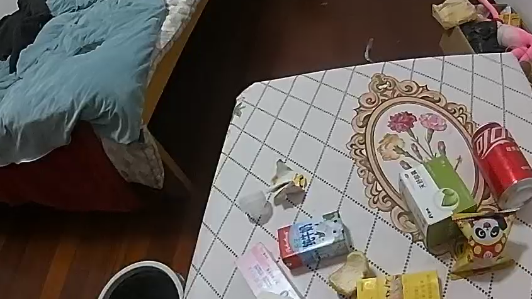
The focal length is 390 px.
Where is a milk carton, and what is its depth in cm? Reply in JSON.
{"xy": [314, 243], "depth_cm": 48.6}
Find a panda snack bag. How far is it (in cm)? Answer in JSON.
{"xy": [484, 243], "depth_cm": 37.1}
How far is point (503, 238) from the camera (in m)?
0.365
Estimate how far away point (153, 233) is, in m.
1.277
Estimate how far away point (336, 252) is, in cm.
49.2
